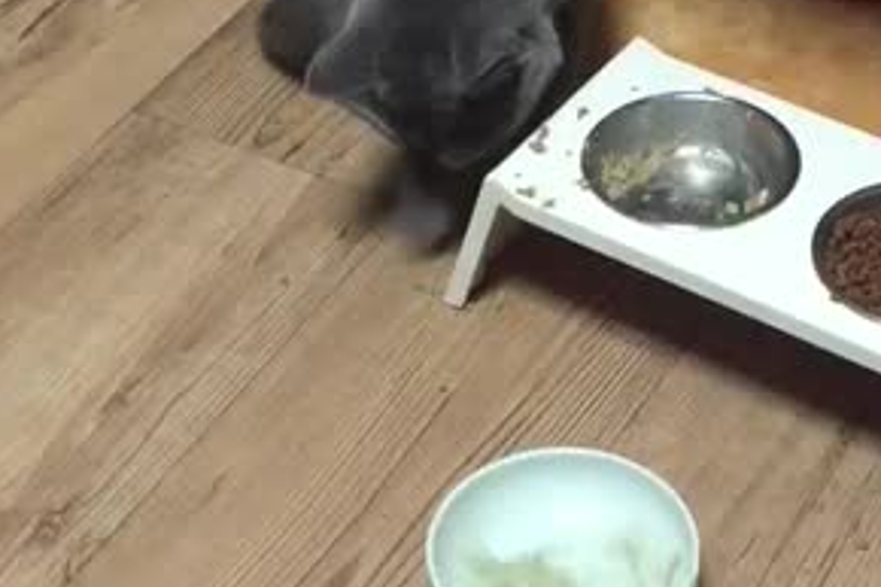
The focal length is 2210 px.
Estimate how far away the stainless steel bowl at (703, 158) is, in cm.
149.2
